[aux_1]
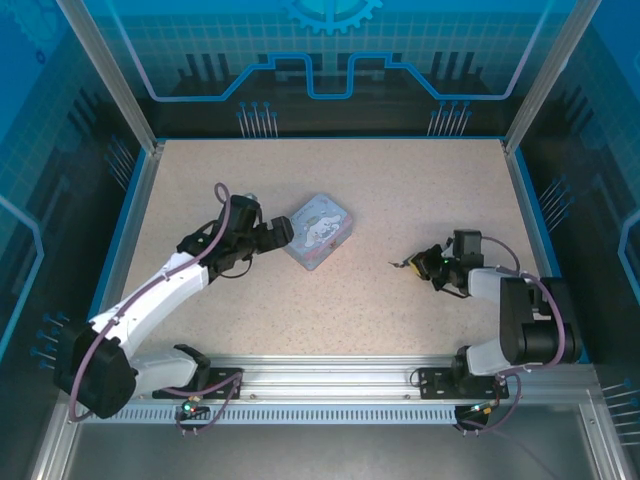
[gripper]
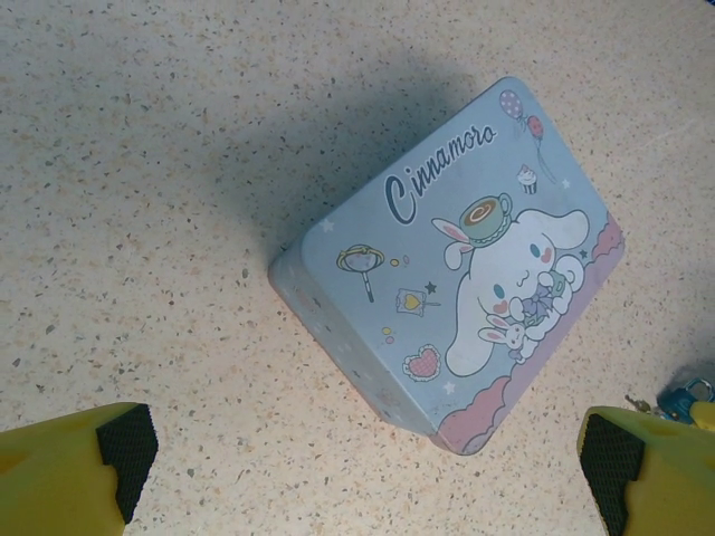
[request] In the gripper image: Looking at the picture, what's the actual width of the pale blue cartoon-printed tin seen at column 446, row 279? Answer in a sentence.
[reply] My estimate is 127 mm.
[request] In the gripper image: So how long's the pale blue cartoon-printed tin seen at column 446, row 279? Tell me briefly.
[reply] 182 mm end to end.
